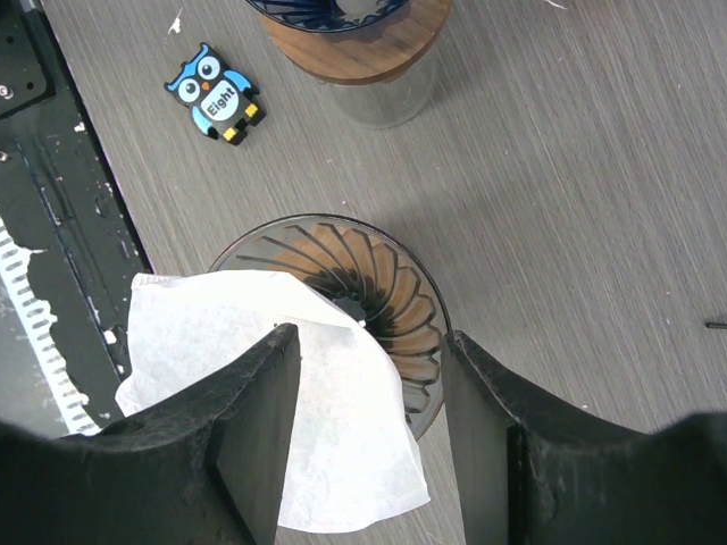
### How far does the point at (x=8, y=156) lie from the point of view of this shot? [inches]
17 in

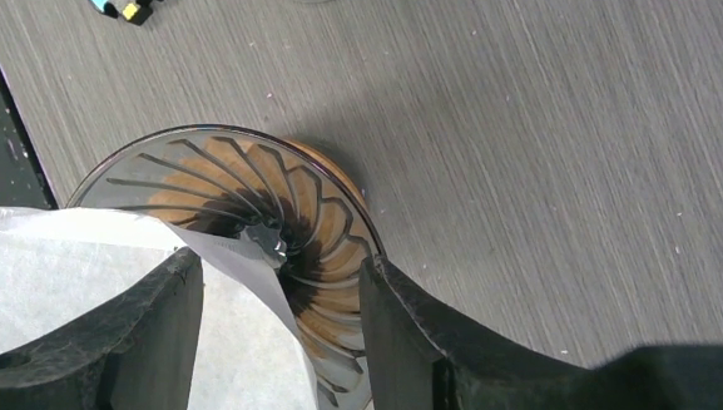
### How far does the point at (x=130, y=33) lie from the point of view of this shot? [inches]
14 in

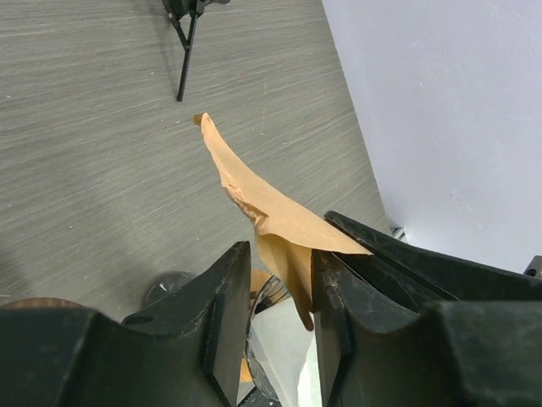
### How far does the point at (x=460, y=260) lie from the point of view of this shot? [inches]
5 in

